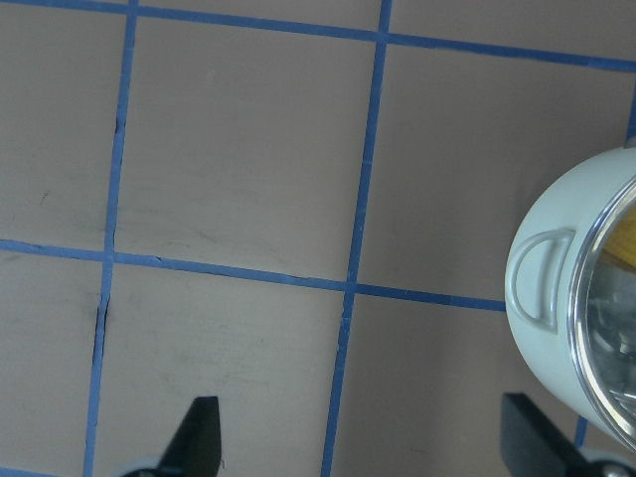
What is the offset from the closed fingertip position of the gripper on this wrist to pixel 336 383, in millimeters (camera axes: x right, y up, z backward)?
(2, -85, -294)

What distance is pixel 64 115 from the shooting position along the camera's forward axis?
450 millimetres

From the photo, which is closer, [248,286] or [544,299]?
[544,299]

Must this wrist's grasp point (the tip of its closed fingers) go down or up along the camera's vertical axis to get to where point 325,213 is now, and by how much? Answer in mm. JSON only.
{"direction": "up", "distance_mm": 82}

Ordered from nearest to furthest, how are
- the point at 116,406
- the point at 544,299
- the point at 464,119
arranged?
the point at 544,299, the point at 464,119, the point at 116,406

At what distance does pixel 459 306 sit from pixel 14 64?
49.6 centimetres

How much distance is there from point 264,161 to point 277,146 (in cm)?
1.9

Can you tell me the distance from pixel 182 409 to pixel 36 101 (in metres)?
0.338

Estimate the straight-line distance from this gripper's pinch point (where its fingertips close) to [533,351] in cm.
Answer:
26.8

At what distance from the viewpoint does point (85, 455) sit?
470mm

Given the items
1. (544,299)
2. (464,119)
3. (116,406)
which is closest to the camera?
(544,299)

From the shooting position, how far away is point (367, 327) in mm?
450

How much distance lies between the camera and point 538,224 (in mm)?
379

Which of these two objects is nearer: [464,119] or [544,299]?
[544,299]

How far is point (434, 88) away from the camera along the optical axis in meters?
0.433

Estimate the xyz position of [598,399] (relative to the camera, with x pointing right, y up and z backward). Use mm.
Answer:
(189, -111, -314)

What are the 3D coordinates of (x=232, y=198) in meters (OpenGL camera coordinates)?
(-0.088, 0.038, -0.447)

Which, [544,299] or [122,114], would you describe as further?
[122,114]

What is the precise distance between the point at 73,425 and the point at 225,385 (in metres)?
0.165

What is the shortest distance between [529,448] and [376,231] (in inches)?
12.79

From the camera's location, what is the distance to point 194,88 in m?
0.443

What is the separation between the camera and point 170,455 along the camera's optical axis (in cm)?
11.2

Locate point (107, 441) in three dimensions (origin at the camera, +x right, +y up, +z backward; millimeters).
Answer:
(-219, -209, -468)

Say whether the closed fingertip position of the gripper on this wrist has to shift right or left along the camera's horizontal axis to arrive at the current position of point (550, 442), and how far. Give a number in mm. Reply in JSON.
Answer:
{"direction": "right", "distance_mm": 45}

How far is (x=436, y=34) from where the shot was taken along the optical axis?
430mm

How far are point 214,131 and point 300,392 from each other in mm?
269

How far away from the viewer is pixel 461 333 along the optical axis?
1.464 feet
